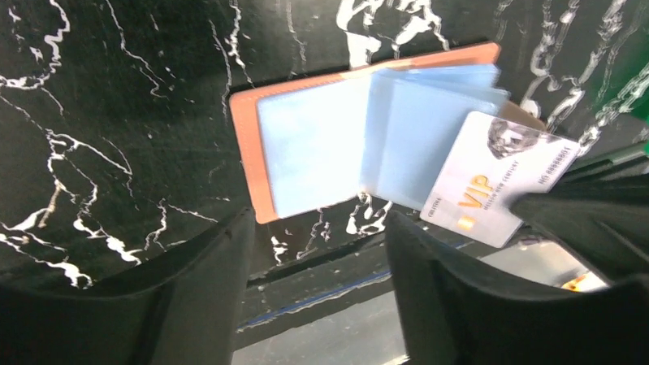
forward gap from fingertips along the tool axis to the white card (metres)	0.038
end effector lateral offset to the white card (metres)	right by 0.098
